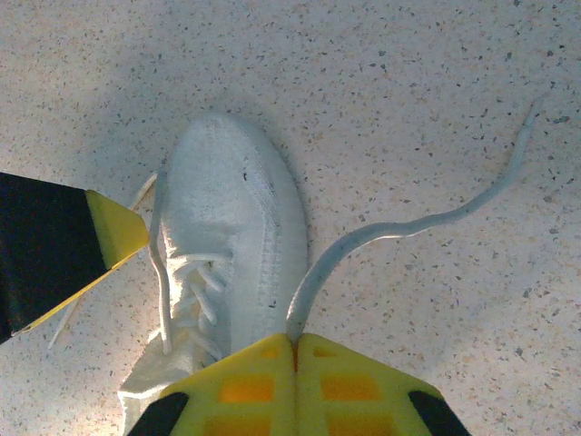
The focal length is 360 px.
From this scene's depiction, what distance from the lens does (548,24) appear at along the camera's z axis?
19.8cm

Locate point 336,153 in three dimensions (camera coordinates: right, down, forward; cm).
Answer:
(2.9, -4.4, 22.9)

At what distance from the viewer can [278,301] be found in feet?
0.67

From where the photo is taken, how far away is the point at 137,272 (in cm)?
26.9

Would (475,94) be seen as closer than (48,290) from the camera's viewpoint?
No

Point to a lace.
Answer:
(399,227)

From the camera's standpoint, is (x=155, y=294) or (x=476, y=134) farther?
(x=155, y=294)

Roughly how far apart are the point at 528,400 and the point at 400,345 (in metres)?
0.07

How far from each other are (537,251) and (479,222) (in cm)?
3.3

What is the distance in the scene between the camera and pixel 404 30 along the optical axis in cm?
22.2

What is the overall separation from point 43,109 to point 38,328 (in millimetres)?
190

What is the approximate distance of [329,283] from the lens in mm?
225

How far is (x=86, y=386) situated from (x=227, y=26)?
296 millimetres

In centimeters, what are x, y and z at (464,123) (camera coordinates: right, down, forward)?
(10.1, -5.8, 20.7)

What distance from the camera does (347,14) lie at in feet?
0.77

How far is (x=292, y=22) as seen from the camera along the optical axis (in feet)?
0.80

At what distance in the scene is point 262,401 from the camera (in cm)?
6.2

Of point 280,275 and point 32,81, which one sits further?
point 32,81
